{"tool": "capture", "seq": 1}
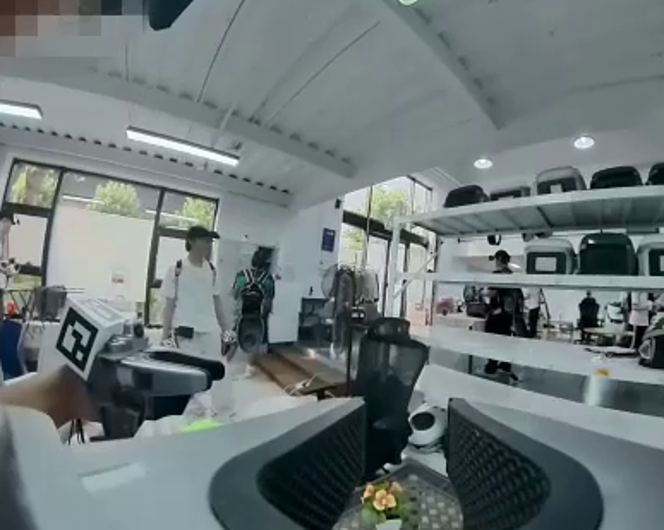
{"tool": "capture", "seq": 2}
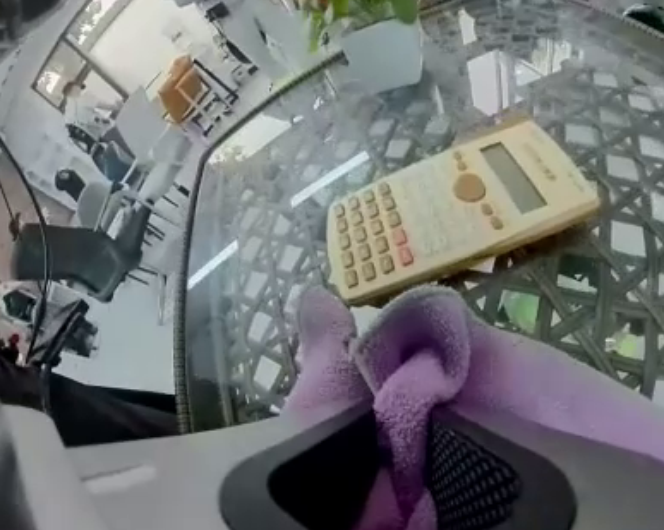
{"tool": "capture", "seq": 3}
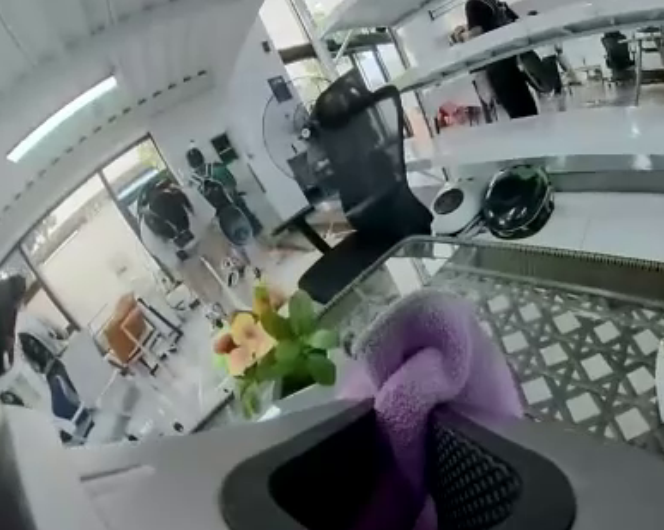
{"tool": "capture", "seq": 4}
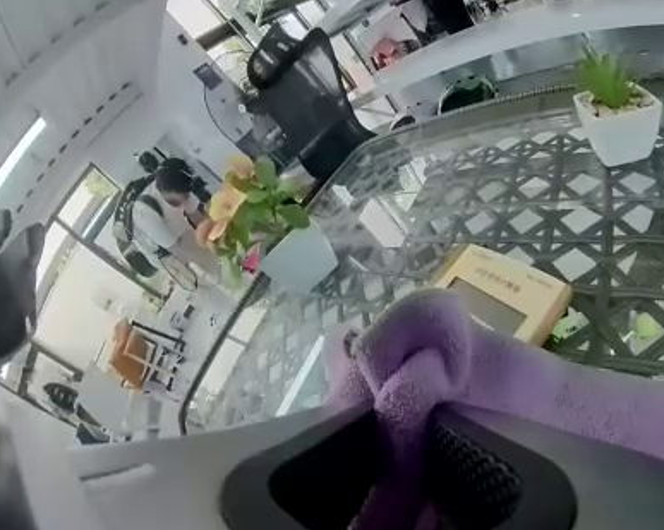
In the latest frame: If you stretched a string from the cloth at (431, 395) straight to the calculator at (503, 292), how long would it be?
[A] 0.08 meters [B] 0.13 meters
A
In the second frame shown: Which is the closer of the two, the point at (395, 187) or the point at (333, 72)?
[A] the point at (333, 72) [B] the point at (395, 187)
B
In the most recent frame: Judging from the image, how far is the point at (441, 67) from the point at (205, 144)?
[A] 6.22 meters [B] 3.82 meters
B
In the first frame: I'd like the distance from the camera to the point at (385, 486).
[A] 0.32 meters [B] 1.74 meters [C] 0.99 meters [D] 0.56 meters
D
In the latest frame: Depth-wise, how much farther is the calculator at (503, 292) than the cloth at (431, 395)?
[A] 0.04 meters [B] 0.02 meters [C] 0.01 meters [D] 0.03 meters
A
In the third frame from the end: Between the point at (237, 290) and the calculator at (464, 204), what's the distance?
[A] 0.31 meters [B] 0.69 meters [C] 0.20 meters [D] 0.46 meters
C
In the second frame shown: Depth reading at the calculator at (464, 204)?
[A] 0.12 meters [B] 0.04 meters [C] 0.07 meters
A
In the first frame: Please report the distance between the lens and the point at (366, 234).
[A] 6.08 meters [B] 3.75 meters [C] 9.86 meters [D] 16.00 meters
A
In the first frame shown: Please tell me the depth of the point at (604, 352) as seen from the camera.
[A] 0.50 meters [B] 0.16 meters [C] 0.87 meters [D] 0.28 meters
C
